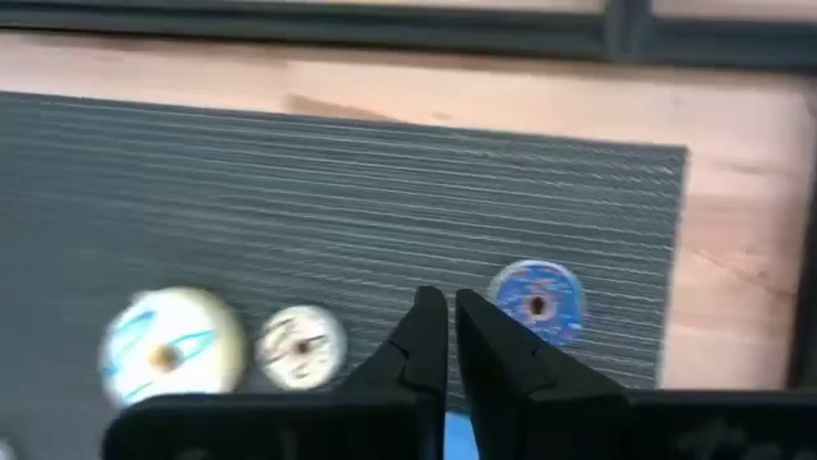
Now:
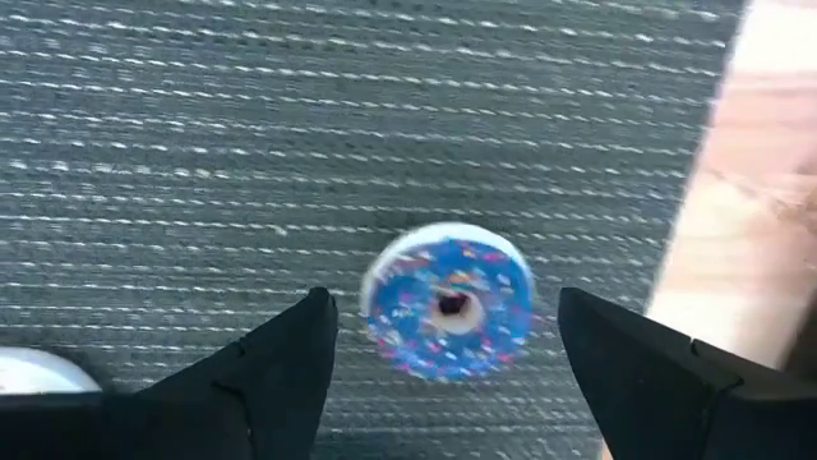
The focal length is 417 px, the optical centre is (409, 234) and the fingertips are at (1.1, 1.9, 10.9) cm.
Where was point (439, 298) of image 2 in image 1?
[526, 298]
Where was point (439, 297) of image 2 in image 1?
[527, 298]
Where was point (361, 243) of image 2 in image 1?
[486, 270]
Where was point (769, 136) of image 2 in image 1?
[722, 231]
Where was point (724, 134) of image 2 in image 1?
[692, 228]
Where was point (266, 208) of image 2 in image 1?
[440, 248]
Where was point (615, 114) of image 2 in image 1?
[624, 214]
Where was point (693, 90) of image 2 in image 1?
[667, 204]
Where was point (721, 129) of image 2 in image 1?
[689, 225]
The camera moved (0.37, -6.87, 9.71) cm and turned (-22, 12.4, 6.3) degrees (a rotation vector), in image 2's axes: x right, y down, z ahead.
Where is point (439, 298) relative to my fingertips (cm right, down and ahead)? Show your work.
Same point in image 1: (526, 298)
Lens distortion: small
Corrected for the turn = (526, 298) rotated by (22, -12.4, -6.3) degrees = (431, 128)
Parallax in y = 128 - 298 = -170 px
Pixels from centre = 128 - 234 = -106 px
Depth = (focal length × move down - pixels from centre × move ahead) / parallax = (417 × (-6.87) - (-106) × 9.71) / (-170) = (-2864.79 - (-1029.26)) / (-170) = -1835.53 / (-170) = 10.8 cm
Right of the camera = (x - centre x) × depth / focal length = (439 - 409) × 10.8 / 417 = 0.8 cm
Down from the camera = (y - centre y) × depth / focal length = (298 - 234) × 10.8 / 417 = 1.7 cm
From the fingertips = (right, down, depth) - fingertips = (0.8, 1.7, 10.8) - (1.1, 1.9, 10.9) = (-0.3, -0.2, -0.1) cm
Between the fingers? yes
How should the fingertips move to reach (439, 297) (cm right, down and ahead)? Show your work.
Same point in image 1: (527, 298)
Lens distortion: small
Corrected for the turn = (527, 298) rotated by (22, -12.4, -6.3) degrees = (432, 128)
Parallax in y = 128 - 297 = -169 px
Pixels from centre = 128 - 234 = -106 px
Depth = (focal length × move down - pixels from centre × move ahead) / parallax = (417 × (-6.87) - (-106) × 9.71) / (-169) = (-2864.79 - (-1029.26)) / (-169) = -1835.53 / (-169) = 10.9 cm
Right of the camera = (x - centre x) × depth / focal length = (439 - 409) × 10.9 / 417 = 0.8 cm
Down from the camera = (y - centre y) × depth / focal length = (297 - 234) × 10.9 / 417 = 1.6 cm
From the fingertips = (right, down, depth) - fingertips = (0.8, 1.6, 10.9) - (1.1, 1.9, 10.9) = (-0.3, -0.3, 0.0) cm
Between the fingers? yes
